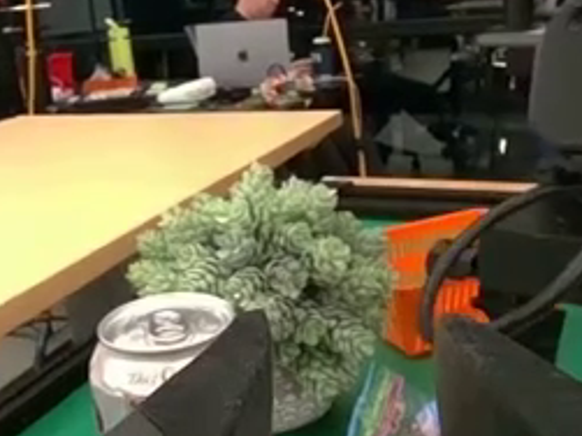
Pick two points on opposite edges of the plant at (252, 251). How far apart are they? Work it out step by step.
Physical size ≈ 12.4 cm
Edge pixels: (184, 209), (376, 329)
Size in the image = √((376 − 184)² + (329 − 209)²) = 226 px
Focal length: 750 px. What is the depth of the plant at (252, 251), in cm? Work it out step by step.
Depth = focal length × physical size ÷ size in the image = 750 × 12.4 ÷ 226 = 41.2 cm
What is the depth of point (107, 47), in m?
2.860
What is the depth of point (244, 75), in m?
2.476
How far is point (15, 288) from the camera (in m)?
0.637
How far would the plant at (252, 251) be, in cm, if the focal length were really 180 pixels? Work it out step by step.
Depth = focal length × physical size ÷ size in the image = 180 × 12.4 ÷ 226 = 9.9 cm
